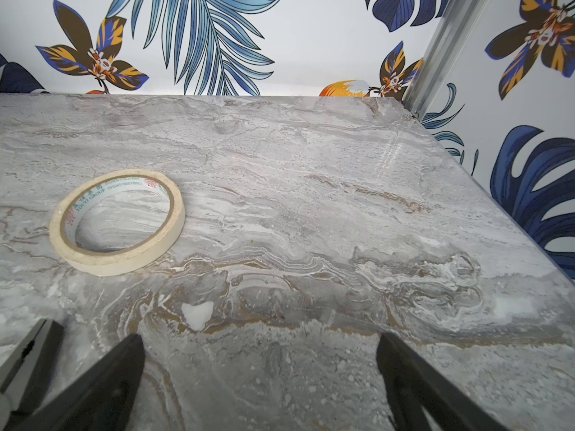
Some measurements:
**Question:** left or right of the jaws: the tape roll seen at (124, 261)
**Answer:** Left.

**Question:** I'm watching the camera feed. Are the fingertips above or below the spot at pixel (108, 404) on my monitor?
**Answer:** Above.

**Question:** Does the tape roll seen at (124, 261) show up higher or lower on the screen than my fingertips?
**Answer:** Higher.

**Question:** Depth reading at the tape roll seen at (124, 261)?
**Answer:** 6.7 inches.

